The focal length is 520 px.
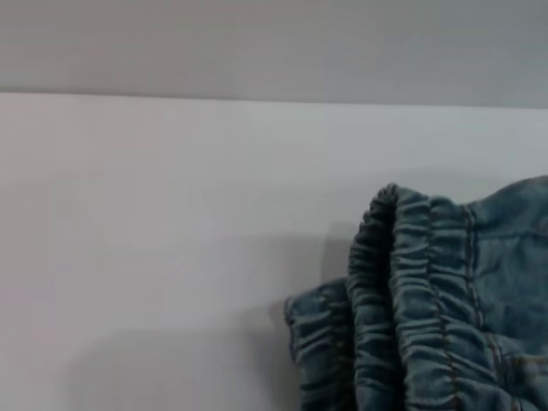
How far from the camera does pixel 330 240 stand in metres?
0.28

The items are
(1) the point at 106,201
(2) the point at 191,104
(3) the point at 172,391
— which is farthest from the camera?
(2) the point at 191,104

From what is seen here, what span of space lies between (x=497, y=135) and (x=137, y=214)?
0.818ft

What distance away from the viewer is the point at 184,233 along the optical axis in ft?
0.89

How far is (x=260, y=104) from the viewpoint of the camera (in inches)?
13.51

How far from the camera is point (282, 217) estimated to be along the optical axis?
28.9cm

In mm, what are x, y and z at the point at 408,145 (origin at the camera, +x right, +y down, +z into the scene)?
(91, -40, 341)

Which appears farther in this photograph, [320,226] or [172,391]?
[320,226]

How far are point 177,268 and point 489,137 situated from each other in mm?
234

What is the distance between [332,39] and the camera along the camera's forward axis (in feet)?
1.05

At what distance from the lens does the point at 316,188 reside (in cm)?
30.5

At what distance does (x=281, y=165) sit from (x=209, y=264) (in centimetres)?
8.2

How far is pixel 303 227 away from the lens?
11.29 inches

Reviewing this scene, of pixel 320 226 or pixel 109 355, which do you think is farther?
pixel 320 226

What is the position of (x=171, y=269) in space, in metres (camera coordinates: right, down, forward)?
(-0.048, 0.030, 0.258)

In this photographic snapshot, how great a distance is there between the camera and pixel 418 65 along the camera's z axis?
0.35 metres
